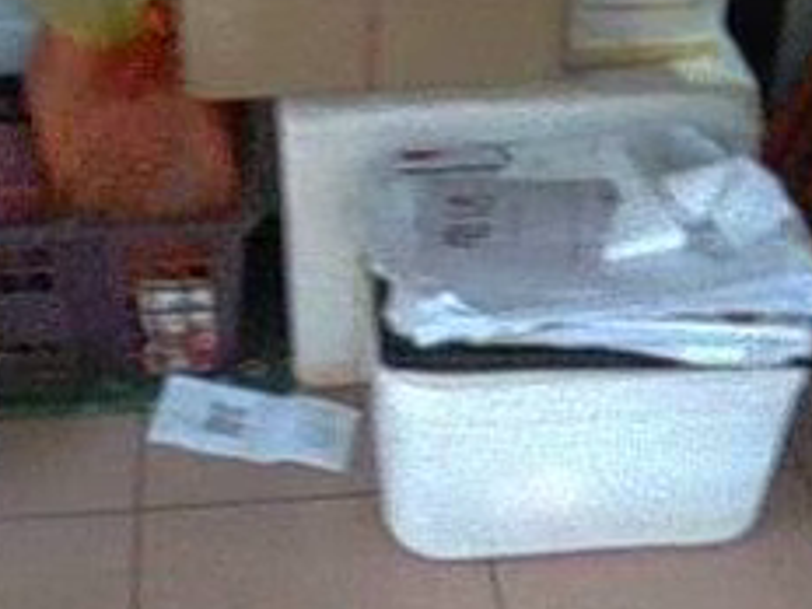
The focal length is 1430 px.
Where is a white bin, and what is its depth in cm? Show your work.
Position in the image: (498, 460)
Edge pixels: (379, 461), (774, 465)
Apparent size = sqrt((774 - 379)^2 + (465 - 461)^2) = 395 px
True size ≈ 29.5 cm
Depth = focal length * true size / apparent size = 1430 * 29.5 / 395 = 106.8 cm
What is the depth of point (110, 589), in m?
1.104
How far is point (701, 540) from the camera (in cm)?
112.1
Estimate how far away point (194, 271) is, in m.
1.217
